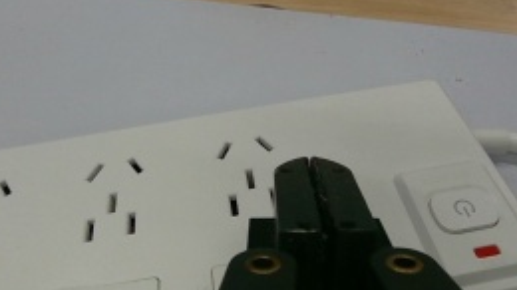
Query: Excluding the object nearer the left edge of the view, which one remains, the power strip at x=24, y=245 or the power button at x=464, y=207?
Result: the power button
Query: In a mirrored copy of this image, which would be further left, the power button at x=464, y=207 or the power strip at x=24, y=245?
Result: the power button
